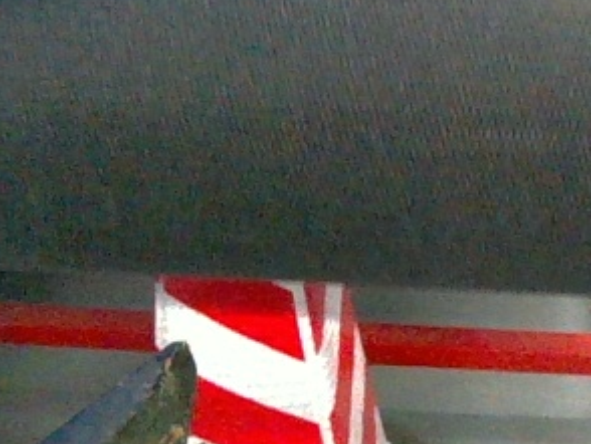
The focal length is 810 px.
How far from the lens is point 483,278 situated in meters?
0.193

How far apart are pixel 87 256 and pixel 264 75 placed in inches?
2.51

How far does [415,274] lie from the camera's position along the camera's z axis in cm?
19.5

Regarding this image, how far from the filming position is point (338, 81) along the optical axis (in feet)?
0.599

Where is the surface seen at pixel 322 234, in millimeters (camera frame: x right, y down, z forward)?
(7, 3, 191)

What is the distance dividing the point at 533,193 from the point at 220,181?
0.072 metres

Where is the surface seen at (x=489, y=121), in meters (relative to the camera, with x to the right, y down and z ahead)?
(0.043, -0.023, 0.176)

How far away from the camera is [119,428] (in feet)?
0.280

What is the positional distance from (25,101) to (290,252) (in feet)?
0.224

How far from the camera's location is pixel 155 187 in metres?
0.194

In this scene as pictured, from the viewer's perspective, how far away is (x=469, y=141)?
17.6 centimetres

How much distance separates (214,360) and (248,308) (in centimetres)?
6.0

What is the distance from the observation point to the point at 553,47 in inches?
7.08

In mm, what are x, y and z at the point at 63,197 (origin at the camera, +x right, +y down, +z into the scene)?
(-53, -6, 199)

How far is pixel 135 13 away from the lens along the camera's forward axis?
0.655 feet

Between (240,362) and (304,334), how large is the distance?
0.060 meters

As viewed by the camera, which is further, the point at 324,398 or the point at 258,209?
the point at 324,398

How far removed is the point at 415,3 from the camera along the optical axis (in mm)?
190

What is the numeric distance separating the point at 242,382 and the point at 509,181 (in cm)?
54.1

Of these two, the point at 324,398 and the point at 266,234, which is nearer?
the point at 266,234
